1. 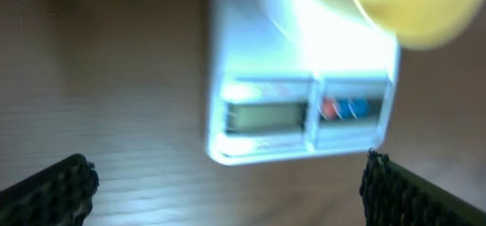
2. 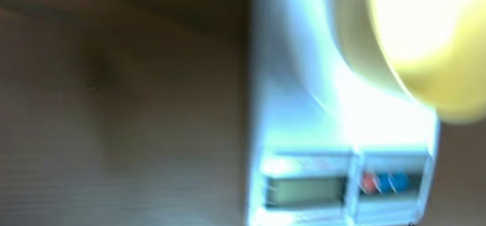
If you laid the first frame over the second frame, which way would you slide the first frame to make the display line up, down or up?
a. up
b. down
b.

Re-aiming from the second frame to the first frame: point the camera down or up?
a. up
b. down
b.

